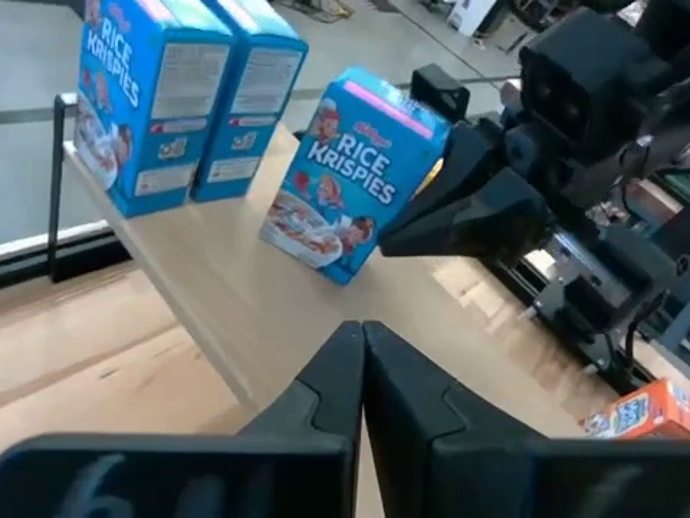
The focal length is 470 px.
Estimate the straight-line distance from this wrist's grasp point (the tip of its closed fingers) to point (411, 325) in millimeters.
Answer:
228

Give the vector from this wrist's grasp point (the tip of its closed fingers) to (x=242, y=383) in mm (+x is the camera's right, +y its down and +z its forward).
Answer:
(-59, 45, 132)

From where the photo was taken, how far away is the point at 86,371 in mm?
350

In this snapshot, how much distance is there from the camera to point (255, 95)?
0.274m

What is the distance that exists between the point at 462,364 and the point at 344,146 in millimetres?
172

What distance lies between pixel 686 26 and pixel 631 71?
0.059m

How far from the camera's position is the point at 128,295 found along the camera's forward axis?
41.1 centimetres

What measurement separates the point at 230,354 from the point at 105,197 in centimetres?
12.9

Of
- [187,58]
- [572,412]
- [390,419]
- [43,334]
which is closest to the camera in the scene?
[390,419]

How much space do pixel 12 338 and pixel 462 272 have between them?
1.772 feet

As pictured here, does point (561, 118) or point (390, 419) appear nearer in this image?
point (390, 419)

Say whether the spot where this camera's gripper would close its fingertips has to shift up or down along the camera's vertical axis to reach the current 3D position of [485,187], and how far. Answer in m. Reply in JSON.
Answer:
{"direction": "up", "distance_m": 0.057}

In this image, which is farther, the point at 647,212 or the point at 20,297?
the point at 647,212

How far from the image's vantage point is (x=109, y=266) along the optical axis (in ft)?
1.381

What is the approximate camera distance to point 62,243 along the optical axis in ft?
1.286

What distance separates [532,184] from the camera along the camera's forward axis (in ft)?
0.810

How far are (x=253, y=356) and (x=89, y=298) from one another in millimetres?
218

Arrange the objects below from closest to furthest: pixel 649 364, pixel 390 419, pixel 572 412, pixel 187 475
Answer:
1. pixel 187 475
2. pixel 390 419
3. pixel 572 412
4. pixel 649 364

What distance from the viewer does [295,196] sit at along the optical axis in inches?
12.00

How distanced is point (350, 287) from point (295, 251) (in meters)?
0.046

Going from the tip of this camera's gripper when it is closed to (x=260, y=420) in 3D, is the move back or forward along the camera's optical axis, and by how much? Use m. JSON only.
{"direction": "back", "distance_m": 0.049}

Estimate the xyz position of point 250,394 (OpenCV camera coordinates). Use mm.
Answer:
(-49, 71, 240)

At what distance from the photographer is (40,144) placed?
63.62 inches

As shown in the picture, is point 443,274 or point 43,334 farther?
point 443,274

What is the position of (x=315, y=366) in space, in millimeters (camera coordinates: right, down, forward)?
(-5, 18, 79)

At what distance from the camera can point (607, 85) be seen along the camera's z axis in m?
0.207

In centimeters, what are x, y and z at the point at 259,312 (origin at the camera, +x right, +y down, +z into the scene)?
(-5.2, 3.2, 27.8)
